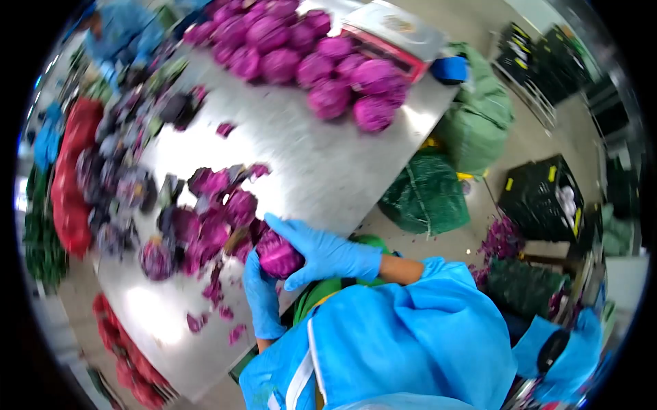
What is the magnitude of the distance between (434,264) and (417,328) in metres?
0.176

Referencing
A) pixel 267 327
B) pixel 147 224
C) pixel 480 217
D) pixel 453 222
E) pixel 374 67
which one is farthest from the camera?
pixel 480 217

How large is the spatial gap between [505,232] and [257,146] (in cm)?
181.9

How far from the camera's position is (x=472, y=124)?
0.613 metres

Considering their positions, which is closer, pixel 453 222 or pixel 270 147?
pixel 270 147

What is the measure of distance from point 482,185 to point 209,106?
1723mm

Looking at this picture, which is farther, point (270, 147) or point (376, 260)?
point (270, 147)

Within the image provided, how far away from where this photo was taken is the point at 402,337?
0.588 feet

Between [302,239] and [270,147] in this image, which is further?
[270,147]

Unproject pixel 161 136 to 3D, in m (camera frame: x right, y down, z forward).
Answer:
(-0.592, -0.219, 0.511)

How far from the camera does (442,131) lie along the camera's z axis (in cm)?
84.8

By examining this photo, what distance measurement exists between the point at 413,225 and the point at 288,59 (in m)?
0.895

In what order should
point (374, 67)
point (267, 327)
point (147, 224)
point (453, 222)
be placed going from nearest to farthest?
1. point (267, 327)
2. point (374, 67)
3. point (147, 224)
4. point (453, 222)

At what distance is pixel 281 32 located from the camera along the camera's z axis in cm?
43.1

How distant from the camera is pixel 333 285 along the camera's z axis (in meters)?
0.433

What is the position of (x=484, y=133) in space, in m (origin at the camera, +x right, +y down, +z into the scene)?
(0.543, -0.244, 0.591)

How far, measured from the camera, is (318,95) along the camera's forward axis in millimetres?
458

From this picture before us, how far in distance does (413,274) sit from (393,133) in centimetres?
37.3

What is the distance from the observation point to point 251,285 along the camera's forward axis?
1.011ft

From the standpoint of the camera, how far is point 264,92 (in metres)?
0.549

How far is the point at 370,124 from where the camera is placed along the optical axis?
46.3cm

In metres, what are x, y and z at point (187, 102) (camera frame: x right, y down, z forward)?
(-0.473, -0.317, 0.499)

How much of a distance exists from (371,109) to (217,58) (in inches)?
20.50
